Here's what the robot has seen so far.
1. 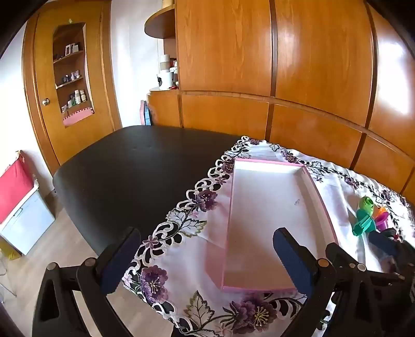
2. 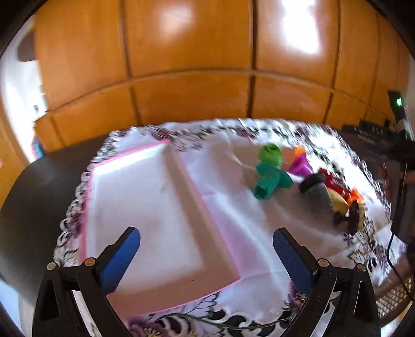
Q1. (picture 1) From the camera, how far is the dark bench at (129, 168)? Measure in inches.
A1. 16.9

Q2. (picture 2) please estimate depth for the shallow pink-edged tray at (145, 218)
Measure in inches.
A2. 9.0

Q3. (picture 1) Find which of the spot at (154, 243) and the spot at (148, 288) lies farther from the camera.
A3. spot at (154, 243)

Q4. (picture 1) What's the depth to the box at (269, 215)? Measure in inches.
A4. 10.7

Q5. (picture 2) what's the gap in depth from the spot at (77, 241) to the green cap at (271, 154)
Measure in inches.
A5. 3.8

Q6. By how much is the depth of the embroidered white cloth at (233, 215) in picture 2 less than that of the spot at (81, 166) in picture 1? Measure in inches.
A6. 9.4

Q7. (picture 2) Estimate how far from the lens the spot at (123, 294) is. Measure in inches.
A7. 5.7

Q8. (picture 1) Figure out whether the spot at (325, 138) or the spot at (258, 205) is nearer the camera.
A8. spot at (258, 205)

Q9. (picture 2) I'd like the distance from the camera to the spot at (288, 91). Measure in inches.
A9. 17.5

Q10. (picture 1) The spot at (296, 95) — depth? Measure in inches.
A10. 16.2

